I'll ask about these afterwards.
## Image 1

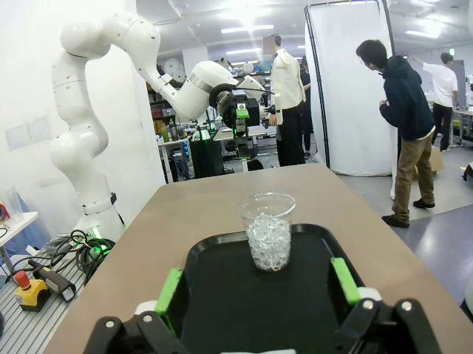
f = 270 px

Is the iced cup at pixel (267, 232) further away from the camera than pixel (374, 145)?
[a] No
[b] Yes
a
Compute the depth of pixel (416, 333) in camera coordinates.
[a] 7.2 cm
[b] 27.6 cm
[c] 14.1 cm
a
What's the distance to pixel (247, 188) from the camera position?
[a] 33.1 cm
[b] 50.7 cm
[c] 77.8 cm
c
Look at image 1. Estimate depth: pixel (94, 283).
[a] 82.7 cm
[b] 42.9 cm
b
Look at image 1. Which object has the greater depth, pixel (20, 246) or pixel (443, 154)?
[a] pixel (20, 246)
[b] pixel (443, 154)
b
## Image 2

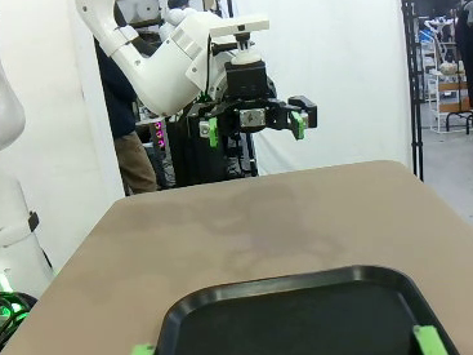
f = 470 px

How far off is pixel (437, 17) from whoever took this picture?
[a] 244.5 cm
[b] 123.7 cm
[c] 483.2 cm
c
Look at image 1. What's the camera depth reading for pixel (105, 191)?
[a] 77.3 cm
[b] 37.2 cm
a
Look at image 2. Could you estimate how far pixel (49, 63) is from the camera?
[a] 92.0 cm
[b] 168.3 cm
b
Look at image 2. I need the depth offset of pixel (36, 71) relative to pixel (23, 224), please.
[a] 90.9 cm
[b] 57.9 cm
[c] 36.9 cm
a
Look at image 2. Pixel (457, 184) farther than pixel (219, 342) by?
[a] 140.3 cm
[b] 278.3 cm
b
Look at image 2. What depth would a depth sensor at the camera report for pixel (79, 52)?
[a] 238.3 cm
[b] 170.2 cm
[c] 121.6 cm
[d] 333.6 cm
b
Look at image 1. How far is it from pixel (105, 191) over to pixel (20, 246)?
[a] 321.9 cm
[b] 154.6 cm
b
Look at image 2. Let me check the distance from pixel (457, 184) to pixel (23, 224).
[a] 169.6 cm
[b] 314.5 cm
b
